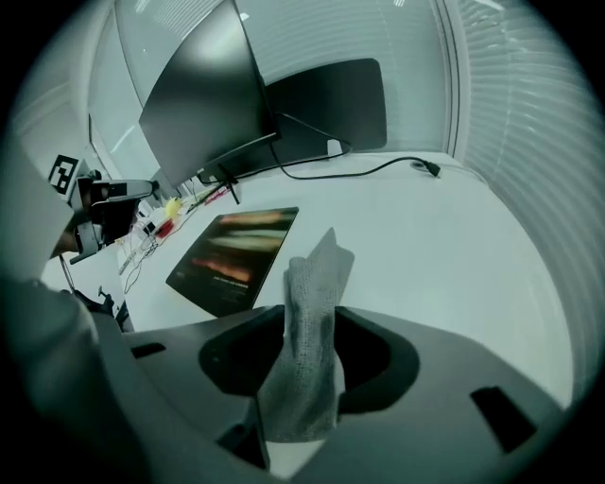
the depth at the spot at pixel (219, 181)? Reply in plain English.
The camera is separated from the spot at pixel (219, 181) by 56.5 cm.

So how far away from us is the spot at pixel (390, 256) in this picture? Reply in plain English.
Looking through the camera, the spot at pixel (390, 256) is about 14.2 cm away.

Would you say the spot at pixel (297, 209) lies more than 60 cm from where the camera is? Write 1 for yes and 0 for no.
0

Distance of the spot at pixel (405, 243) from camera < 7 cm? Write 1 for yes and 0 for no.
0

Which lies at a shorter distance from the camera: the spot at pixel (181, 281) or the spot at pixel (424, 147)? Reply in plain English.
In this photo, of the spot at pixel (181, 281) and the spot at pixel (424, 147), the one closer to the camera is the spot at pixel (181, 281).

